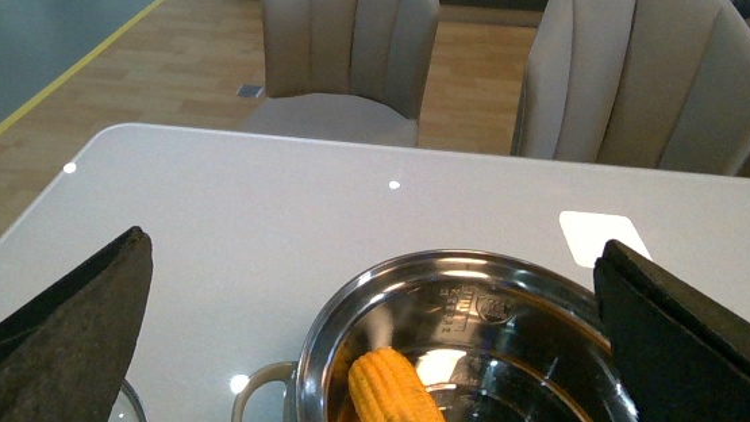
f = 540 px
Taken left-right from the claw, the corn located at (403, 406) is located 1.7 inches to the right.
The gap between the jaw tips and the pot located at (337, 346) is about 10.5 inches.
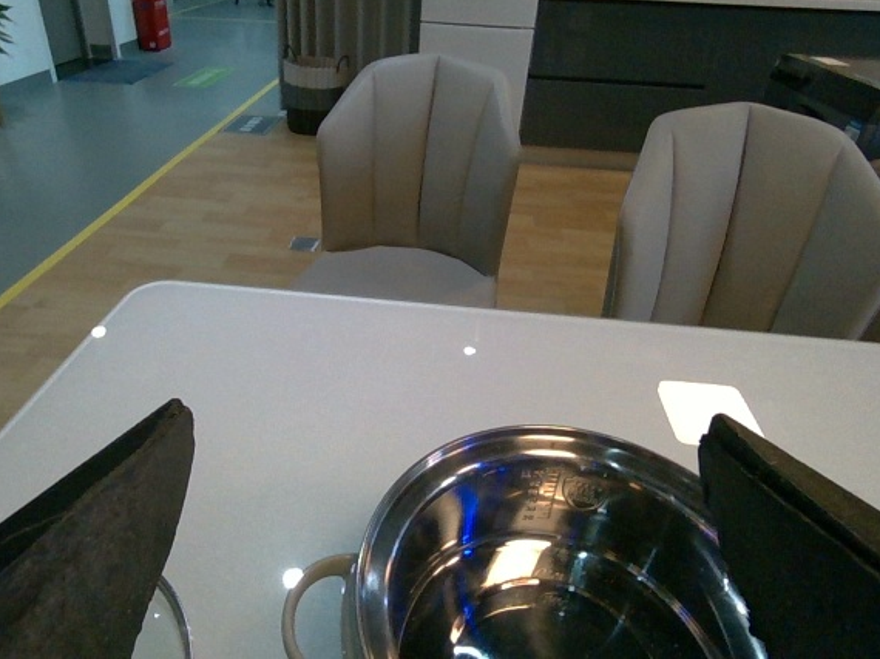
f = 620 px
Taken left-right from the claw, the pot located at (559, 568) is located 4.1 inches to the right.
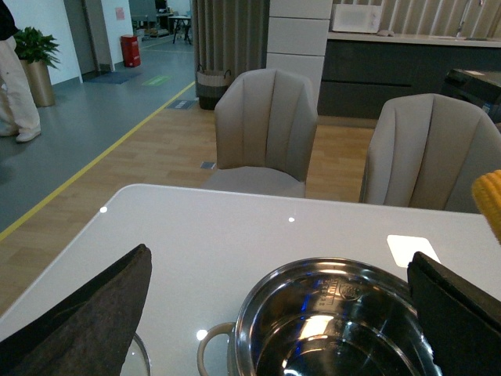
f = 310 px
Taken left-right from the claw, the pot located at (329, 321) is located 3.7 inches to the right.
